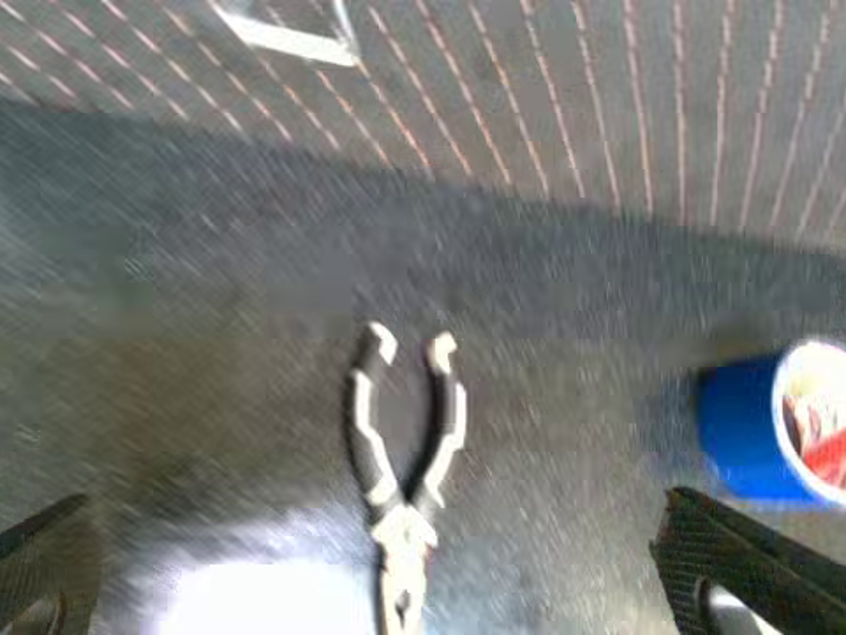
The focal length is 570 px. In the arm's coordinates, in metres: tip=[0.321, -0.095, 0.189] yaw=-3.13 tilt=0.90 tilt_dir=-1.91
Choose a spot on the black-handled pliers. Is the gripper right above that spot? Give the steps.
Black-handled pliers: at (404, 535)
Spot straight below the gripper: (232, 525)
Error right in the picture ~ 0.076 m
Error up in the picture ~ -0.001 m
Picture right, in the arm's axes = (cos(yaw), sin(yaw)) = (cos(-3.13), sin(-3.13)) = (-1.000, -0.012)
Picture up, in the arm's axes = (-sin(yaw), cos(yaw)) = (0.012, -1.000)
Move = error right * picture right + error up * picture up = 0.076 * (-1.000, -0.012) + (-0.001) * (0.012, -1.000) = (-0.076, 0.000) m
Target = tip + move = (0.321, -0.095) + (-0.076, 0.000) = (0.245, -0.095) m
Distance to move = sqrt((-0.076)**2 + 0.000**2) = 0.076 m
Lined up (within 0.02 m)? 0.076 >= 0.02, so no
